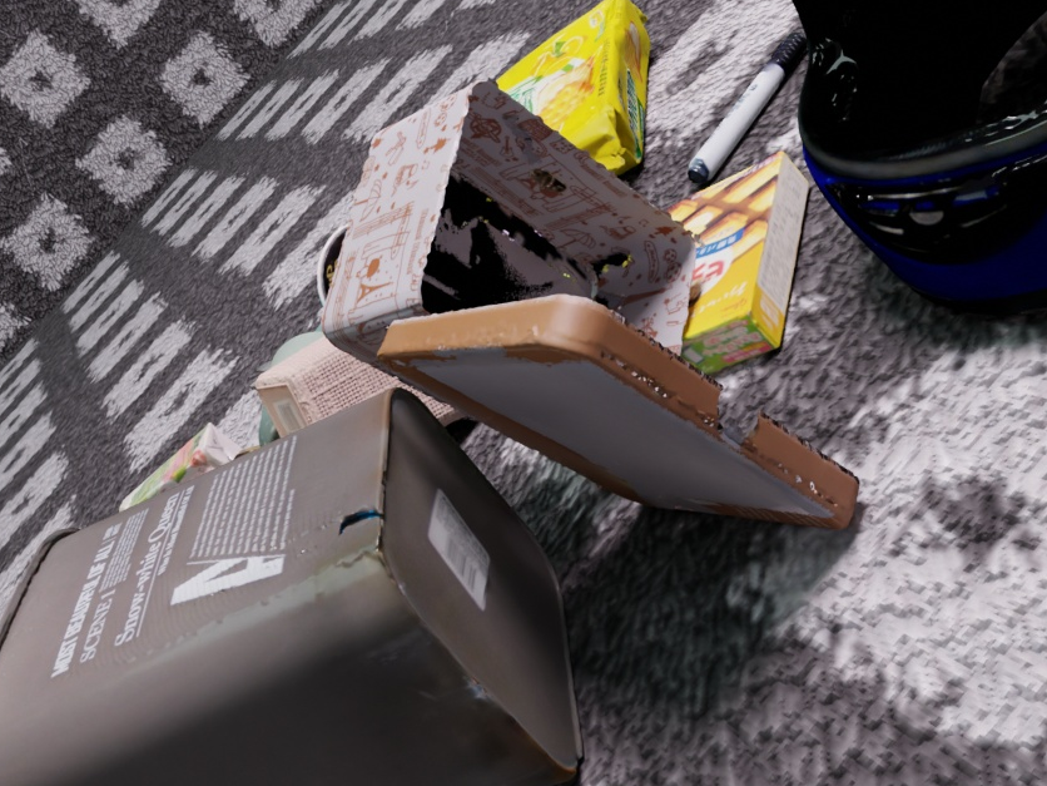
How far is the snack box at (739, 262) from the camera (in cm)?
65.0
